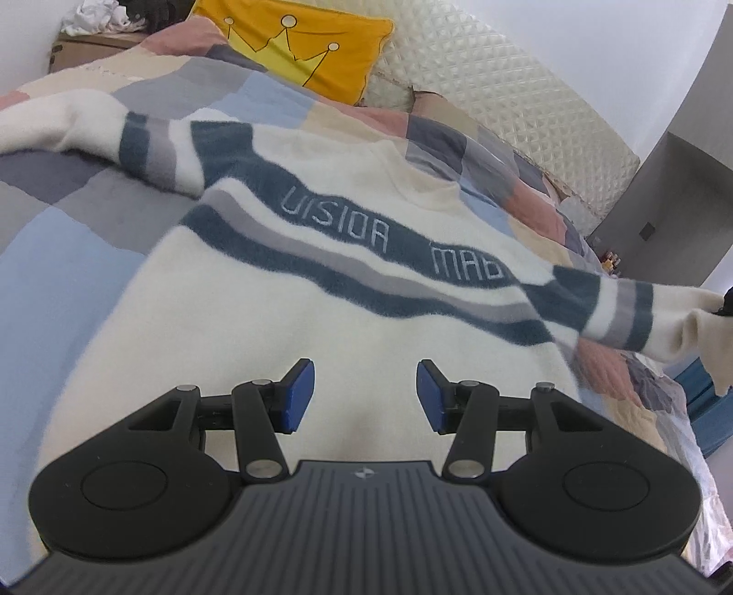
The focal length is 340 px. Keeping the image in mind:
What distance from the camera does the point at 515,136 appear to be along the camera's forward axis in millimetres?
1103

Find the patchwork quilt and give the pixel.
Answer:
(69, 256)

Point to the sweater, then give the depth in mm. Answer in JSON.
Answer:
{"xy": [321, 283], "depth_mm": 288}

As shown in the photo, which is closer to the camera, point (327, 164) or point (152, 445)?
point (152, 445)

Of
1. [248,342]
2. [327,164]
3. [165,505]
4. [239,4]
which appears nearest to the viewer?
[165,505]

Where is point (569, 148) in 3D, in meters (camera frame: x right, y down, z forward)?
(0.802, -0.550, 1.112)

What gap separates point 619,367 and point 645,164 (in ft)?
3.904

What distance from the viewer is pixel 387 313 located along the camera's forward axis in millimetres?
296

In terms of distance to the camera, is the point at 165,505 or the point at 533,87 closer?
the point at 165,505

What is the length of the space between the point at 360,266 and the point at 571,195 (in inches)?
50.68

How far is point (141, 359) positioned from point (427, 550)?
186mm

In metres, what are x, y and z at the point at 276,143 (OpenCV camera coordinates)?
(-0.128, -0.205, 0.449)

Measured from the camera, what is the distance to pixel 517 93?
1.017m

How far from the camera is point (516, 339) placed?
0.323 meters

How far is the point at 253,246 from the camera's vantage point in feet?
0.929

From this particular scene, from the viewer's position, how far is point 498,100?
3.406 feet

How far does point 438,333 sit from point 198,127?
408 mm

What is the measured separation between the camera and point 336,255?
1.075ft

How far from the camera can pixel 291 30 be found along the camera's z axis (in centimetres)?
80.3
